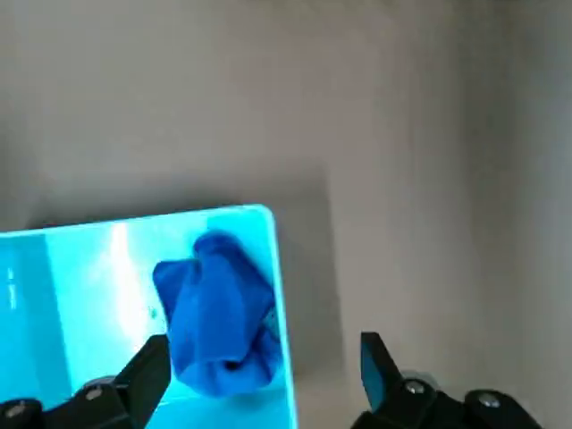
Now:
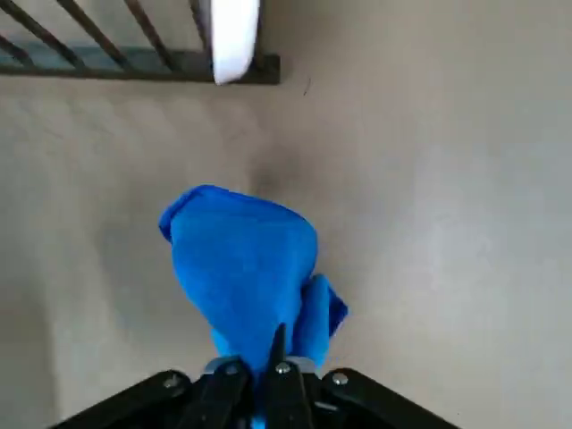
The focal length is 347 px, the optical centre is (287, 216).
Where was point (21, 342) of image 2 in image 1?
[303, 199]
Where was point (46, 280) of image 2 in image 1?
[323, 149]
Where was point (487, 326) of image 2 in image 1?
out of view
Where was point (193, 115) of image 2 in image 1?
[442, 12]
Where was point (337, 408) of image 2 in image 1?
on the gripper
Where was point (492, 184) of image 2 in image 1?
out of view
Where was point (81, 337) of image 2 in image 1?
[348, 196]
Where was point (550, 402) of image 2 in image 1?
out of view
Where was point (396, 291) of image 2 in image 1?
out of view
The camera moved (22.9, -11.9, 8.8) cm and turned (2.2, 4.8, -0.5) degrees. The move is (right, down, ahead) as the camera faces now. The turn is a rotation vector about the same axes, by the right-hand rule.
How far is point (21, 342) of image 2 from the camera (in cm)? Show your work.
Same point in image 1: (303, 199)
Lens distortion: small
With the camera's turn undone = (303, 199) rotated by (-2.2, -4.8, 0.5) degrees = (274, 212)
Parallax in x = 274 - 21 = 253 px
Pixels from centre = 274 - 287 = -13 px
Depth = (focal length * move right - pixels from centre * move ahead) / parallax = (347 * 22.9 - (-13) * 8.8) / 253 = (7946.3 - (-114.4)) / 253 = 8060.7 / 253 = 31.9 cm
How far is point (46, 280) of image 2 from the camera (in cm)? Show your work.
Same point in image 1: (323, 149)
Lens distortion: small
With the camera's turn undone = (323, 149) rotated by (-2.2, -4.8, 0.5) degrees = (294, 163)
Parallax in x = 294 - 46 = 248 px
Pixels from centre = 294 - 287 = 7 px
Depth = (focal length * move right - pixels from centre * move ahead) / parallax = (347 * 22.9 - 7 * 8.8) / 248 = (7946.3 - 61.6) / 248 = 7884.7 / 248 = 31.8 cm
